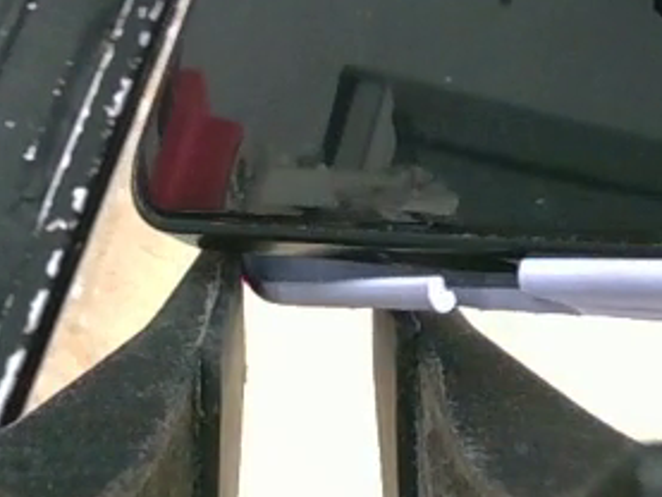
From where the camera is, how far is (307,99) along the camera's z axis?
11.8 cm

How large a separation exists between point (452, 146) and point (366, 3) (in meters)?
0.023

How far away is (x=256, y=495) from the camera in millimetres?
297

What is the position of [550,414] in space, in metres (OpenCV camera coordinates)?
(0.018, 0.013, 0.087)

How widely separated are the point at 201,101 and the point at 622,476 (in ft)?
0.326

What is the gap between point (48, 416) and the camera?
0.087 metres

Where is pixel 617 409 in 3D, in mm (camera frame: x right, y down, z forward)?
(84, 46, 309)

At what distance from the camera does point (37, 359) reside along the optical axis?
11.94 inches

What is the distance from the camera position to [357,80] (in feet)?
0.375

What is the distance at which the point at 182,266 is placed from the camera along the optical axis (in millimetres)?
314

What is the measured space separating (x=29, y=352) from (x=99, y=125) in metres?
0.072

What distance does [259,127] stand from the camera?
121mm

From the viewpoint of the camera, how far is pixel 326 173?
114 millimetres

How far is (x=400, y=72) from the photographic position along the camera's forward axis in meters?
0.111

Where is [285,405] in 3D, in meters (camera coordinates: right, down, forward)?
(-0.013, 0.044, 0.304)

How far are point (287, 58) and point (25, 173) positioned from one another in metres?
0.213

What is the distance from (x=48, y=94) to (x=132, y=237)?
0.054 m

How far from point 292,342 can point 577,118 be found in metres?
0.219
